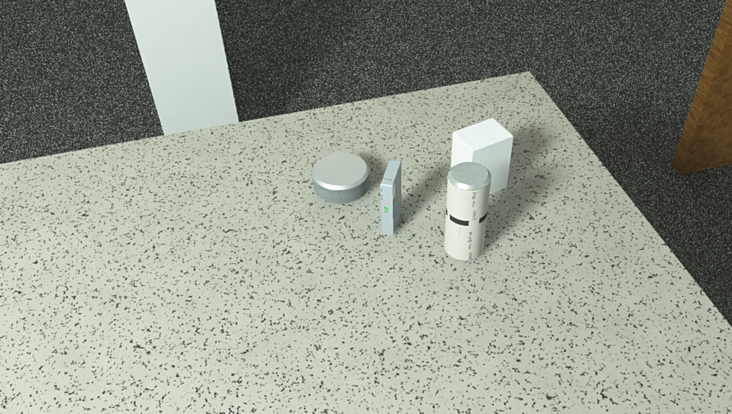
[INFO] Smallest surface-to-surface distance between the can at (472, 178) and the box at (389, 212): 0.072 m
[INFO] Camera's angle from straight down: 47 degrees
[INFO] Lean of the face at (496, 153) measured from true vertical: 0 degrees
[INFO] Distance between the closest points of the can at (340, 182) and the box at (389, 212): 0.047 m
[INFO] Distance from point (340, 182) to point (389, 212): 0.103 m
